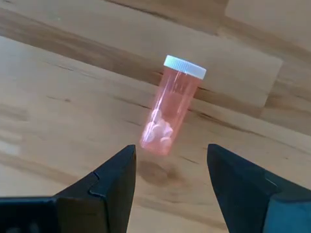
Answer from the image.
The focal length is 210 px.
depth of the pink bottle at <170, 106> (inches):
6
viewer distance to the surface at <55, 42> (inches):
6
the surface at <175, 100> camera range (inches):
6
which farther the surface at <230, 112> vs the surface at <285, 190>:
surface at <230, 112>
the surface at <243, 144> observed depth (inches):
6
camera-to-surface at <0, 16> distance (inches):
6
range to the surface at <148, 126> (inches):
6
